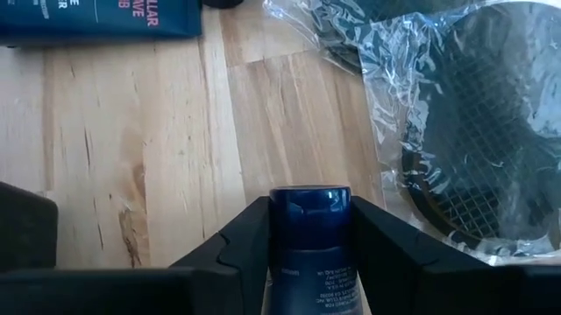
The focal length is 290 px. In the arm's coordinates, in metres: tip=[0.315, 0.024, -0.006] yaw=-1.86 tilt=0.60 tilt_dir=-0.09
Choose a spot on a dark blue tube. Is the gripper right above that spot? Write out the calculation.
Dark blue tube: at (309, 241)
Where the gripper would land: (314, 205)
Error right in the image ~ 0.000 m
Error up in the image ~ -0.013 m
Image right, in the arm's axes = (cos(yaw), sin(yaw)) = (cos(-1.86), sin(-1.86)) = (-0.285, -0.958)
Image up, in the arm's axes = (-sin(yaw), cos(yaw)) = (0.958, -0.285)
Move = error right * image right + error up * image up = 0.000 * (-0.285, -0.958) + (-0.013) * (0.958, -0.285) = (-0.012, 0.004) m
New position = tip + move = (0.315, 0.024) + (-0.012, 0.004) = (0.303, 0.028) m
Distance to move = sqrt((-0.012)**2 + 0.004**2) = 0.013 m
Lined up (within 0.02 m)? 0.013 < 0.02, so yes
